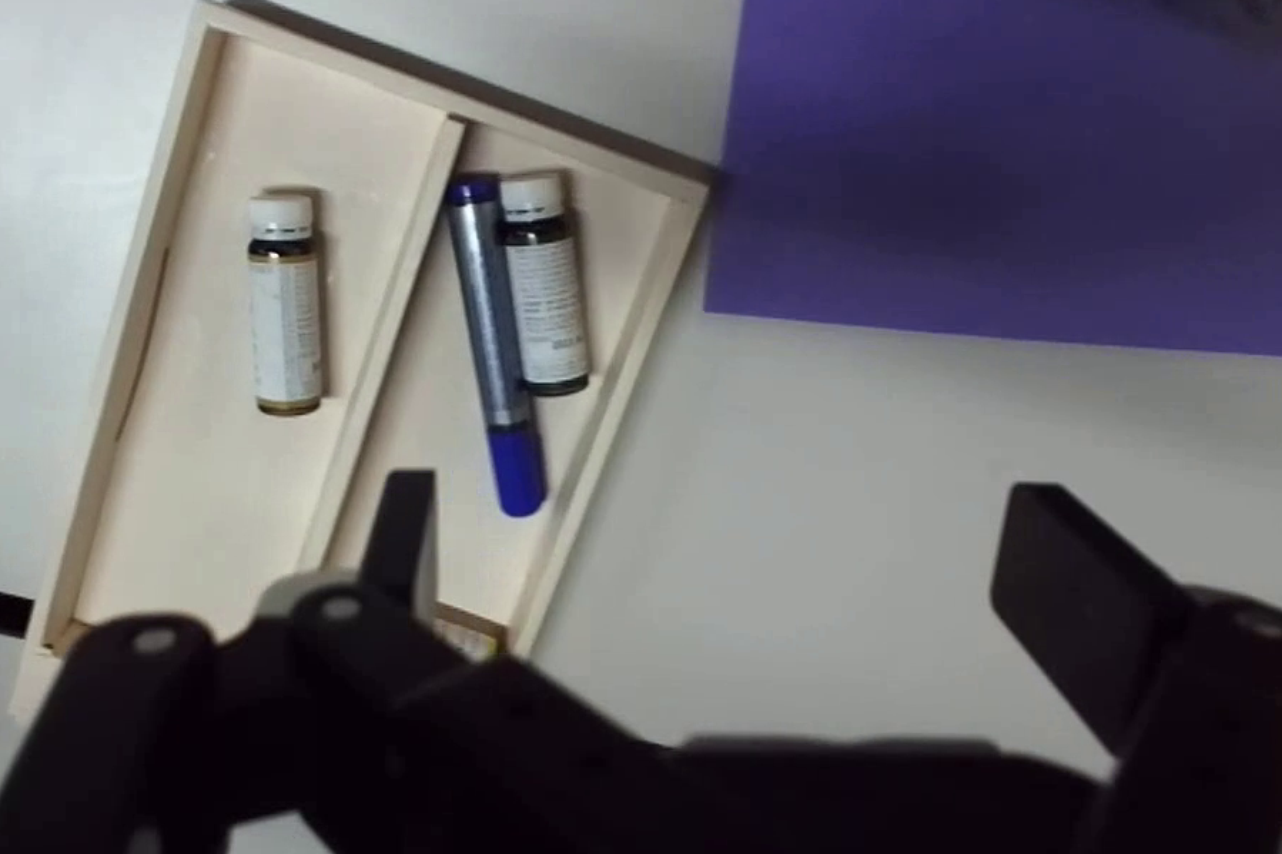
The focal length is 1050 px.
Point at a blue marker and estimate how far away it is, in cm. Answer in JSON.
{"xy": [494, 321], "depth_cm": 37.7}
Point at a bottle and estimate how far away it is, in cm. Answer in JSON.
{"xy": [546, 290], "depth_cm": 37.1}
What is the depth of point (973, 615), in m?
0.438
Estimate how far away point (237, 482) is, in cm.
41.2
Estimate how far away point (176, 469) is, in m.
0.411
